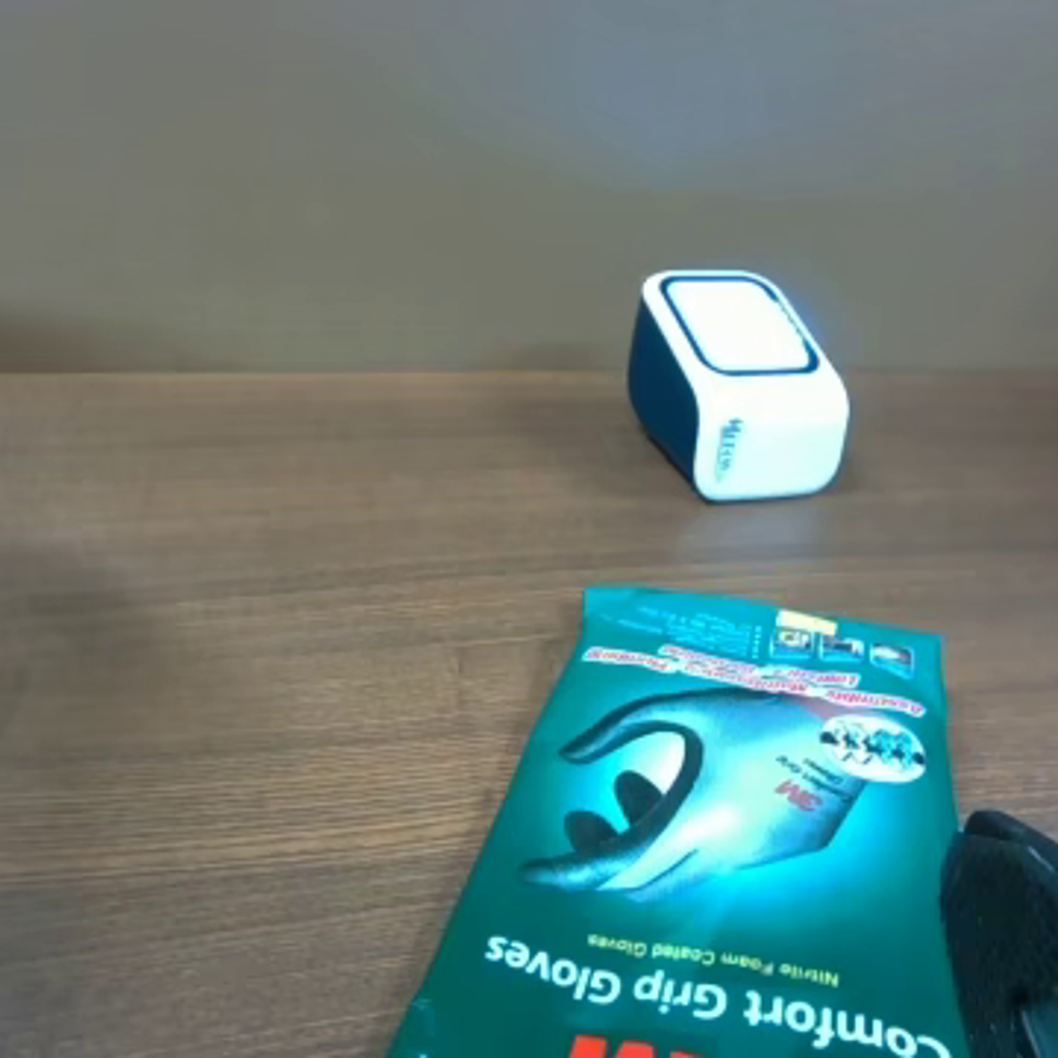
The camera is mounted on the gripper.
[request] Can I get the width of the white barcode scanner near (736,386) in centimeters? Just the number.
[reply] 11.3
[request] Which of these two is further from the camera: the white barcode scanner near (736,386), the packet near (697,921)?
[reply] white barcode scanner
